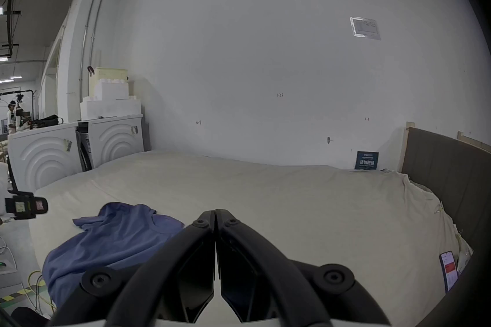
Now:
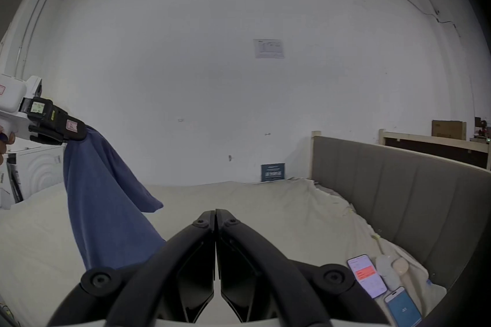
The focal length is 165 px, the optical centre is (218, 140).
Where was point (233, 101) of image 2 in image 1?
[335, 79]
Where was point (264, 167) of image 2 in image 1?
[359, 154]
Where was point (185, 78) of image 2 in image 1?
[283, 50]
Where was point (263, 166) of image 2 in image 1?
[359, 153]
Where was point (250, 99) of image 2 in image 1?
[351, 79]
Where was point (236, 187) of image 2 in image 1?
[333, 173]
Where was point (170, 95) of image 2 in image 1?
[268, 68]
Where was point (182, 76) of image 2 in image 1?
[280, 48]
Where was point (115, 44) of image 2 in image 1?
[199, 15]
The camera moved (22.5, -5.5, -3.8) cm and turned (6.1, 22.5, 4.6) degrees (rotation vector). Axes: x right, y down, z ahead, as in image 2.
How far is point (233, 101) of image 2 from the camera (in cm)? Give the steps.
Match in image 1: (335, 79)
Lens distortion: too large to triangulate
Estimated depth ≈ 111.7 cm
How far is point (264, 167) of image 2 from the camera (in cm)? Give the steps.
Match in image 1: (359, 154)
Lens distortion: too large to triangulate
Estimated depth ≈ 114.3 cm
